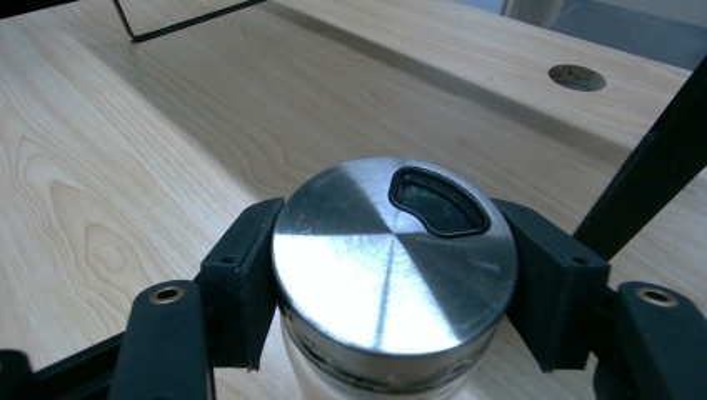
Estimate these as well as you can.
which is nearer, the surface at (209,177) or the surface at (409,195) Answer: The surface at (409,195).
How far from the camera would you say the surface at (524,230) is? Measure in millimetres. Answer: About 88mm.
Between the surface at (416,134) and the surface at (436,270), which is nearer the lens? Answer: The surface at (436,270).
